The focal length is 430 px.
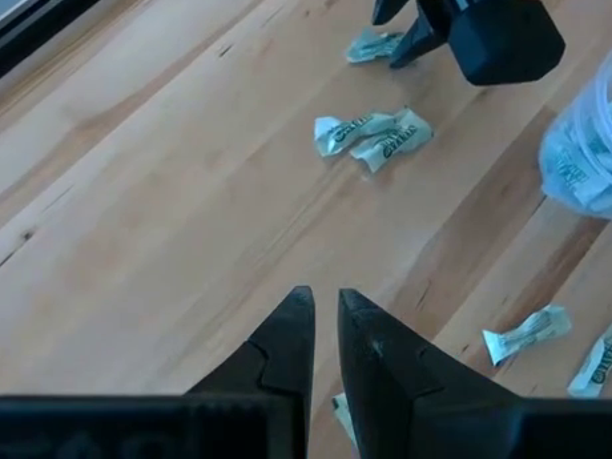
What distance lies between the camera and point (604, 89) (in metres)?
0.245

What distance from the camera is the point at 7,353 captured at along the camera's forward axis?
0.266m

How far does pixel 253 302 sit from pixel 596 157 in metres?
0.224

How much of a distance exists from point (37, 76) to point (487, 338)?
0.376 meters

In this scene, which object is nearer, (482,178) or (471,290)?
(471,290)

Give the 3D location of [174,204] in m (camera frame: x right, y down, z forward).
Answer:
(-0.092, -0.018, 0.301)

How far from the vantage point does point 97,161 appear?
30.5cm

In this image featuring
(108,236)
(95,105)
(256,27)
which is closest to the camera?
(108,236)

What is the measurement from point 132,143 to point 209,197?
72 mm

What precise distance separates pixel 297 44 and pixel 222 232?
16.3 cm

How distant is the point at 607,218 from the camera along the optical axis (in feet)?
1.037

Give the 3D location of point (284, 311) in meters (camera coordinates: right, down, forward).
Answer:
(-0.005, 0.017, 0.090)

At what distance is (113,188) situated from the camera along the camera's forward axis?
0.987 ft

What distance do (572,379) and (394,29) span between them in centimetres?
28.7

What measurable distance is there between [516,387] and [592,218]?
0.443 feet

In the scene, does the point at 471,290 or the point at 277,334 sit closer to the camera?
the point at 277,334

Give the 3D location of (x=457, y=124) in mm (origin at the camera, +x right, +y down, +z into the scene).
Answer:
(114, -79, 331)

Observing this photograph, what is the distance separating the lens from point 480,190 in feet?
1.039

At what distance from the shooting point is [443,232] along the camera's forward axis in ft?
1.006

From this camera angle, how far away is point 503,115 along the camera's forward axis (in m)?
0.335

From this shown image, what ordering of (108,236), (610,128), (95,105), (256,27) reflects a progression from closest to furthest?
(610,128) → (108,236) → (95,105) → (256,27)

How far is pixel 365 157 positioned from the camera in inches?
12.18
